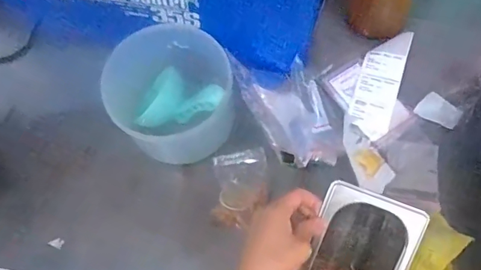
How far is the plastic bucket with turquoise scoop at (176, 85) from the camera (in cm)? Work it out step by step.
Edge pixels: (168, 23), (168, 164)
Physical size ≈ 19.9 cm
Size in the image = 164 - 23 = 141 px
Focal length ≈ 460 px
Depth = focal length * physical size / size in the image = 460 * 19.9 / 141 = 64.9 cm
